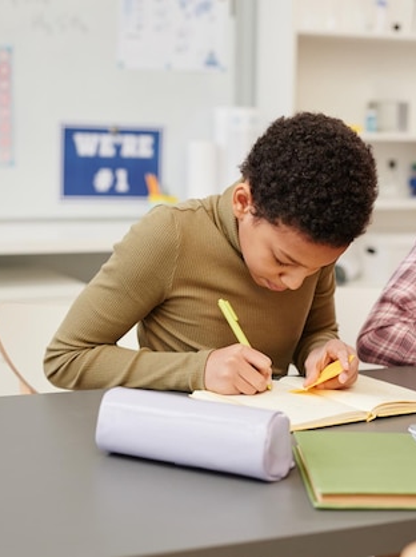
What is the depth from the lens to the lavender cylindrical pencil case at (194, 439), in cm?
100.3
